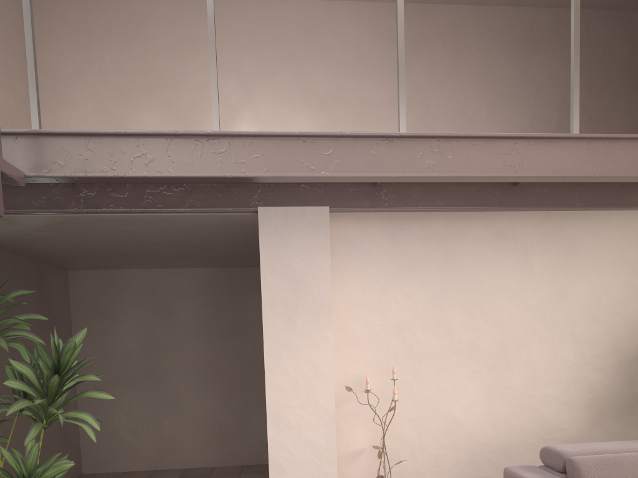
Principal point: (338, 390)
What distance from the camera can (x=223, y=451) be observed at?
19.1 feet

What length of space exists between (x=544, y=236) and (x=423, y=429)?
142 cm

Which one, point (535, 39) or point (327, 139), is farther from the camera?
point (535, 39)

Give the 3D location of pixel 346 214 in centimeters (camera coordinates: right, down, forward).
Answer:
(5, -105, 338)

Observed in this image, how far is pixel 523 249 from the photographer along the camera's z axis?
11.5 feet

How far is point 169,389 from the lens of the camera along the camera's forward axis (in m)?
5.71

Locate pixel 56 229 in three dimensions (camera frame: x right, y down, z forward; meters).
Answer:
(-1.79, -1.02, 3.59)

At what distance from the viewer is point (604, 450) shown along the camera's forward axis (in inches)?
108

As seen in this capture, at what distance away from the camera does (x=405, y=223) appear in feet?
11.2

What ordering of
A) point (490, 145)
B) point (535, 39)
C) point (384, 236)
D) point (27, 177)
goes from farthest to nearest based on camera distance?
point (535, 39)
point (384, 236)
point (490, 145)
point (27, 177)

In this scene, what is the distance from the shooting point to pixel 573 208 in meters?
3.48

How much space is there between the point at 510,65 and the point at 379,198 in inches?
116

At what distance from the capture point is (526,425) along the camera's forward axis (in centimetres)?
362

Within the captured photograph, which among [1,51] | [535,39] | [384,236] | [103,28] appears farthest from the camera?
[535,39]

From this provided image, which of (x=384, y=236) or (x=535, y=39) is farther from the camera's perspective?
(x=535, y=39)

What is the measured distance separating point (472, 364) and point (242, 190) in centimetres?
174

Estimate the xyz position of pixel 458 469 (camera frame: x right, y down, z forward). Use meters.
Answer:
(0.77, 0.51, 3.59)

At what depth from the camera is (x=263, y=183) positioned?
3.29 meters

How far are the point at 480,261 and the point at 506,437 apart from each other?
3.68ft

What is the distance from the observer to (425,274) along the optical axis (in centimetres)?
346

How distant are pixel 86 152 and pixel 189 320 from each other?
10.4 ft

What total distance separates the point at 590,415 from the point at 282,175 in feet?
8.06

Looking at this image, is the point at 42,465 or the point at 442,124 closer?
the point at 42,465
